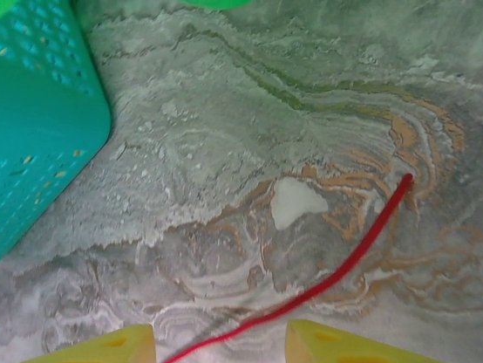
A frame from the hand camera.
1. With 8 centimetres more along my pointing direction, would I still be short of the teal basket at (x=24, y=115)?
No.
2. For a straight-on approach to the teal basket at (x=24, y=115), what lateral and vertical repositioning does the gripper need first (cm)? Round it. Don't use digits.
Left: seven centimetres, up: five centimetres.
